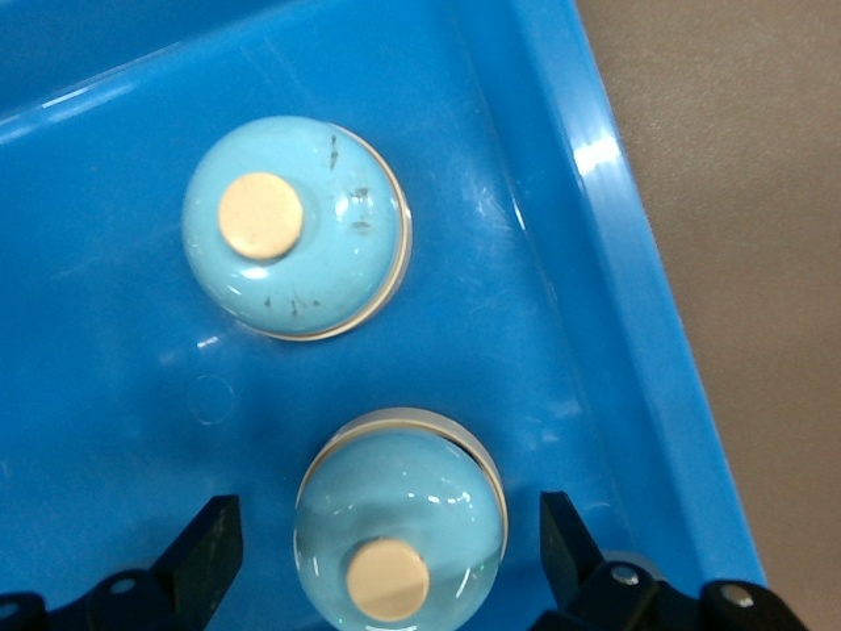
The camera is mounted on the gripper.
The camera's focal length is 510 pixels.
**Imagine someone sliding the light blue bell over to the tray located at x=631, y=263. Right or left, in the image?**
right

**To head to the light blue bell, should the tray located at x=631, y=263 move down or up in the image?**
down

